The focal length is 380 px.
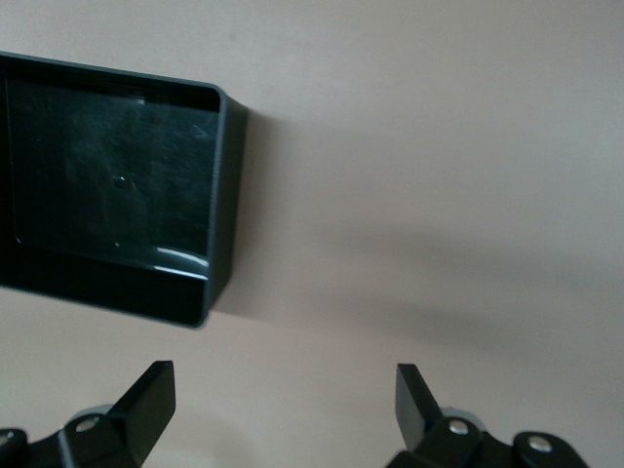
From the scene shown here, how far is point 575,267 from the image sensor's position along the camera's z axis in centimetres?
42.5

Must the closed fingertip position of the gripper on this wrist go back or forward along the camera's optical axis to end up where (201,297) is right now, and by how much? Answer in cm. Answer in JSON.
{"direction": "forward", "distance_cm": 26.7}

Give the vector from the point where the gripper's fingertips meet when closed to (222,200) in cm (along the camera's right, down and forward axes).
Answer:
(-8.1, -9.5, 21.4)

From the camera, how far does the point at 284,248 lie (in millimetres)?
460

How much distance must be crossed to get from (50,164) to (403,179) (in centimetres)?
42.8

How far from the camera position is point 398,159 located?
421 millimetres

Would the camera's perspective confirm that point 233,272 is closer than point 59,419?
Yes

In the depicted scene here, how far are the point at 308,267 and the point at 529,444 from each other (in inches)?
14.65

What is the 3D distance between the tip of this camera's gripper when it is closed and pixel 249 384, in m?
0.381

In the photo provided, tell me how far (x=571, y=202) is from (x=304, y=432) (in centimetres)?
44.0

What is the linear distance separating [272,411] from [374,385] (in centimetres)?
14.6

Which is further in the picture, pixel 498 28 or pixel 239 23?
pixel 239 23

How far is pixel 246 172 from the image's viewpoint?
0.442 m

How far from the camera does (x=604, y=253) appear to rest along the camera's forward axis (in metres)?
0.418

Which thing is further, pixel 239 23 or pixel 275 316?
pixel 275 316

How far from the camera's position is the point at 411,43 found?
392 mm

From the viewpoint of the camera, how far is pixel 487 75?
0.390 metres

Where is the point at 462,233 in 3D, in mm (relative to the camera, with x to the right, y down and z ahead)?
(170, -2, 432)

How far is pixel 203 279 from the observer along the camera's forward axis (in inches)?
18.72

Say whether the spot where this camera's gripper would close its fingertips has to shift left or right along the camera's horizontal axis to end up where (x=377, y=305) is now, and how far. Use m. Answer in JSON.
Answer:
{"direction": "right", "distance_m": 0.089}

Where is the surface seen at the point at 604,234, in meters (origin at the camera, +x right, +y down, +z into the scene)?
(0.321, -0.001, 0.413)

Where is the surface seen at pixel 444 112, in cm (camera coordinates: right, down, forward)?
(13.9, -13.2, 40.4)

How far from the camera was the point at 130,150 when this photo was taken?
1.464ft

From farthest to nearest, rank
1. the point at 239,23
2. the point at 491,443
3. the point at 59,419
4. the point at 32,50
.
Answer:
the point at 59,419, the point at 32,50, the point at 239,23, the point at 491,443

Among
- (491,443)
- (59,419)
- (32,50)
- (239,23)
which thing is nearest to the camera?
(491,443)

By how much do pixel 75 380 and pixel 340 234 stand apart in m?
0.443
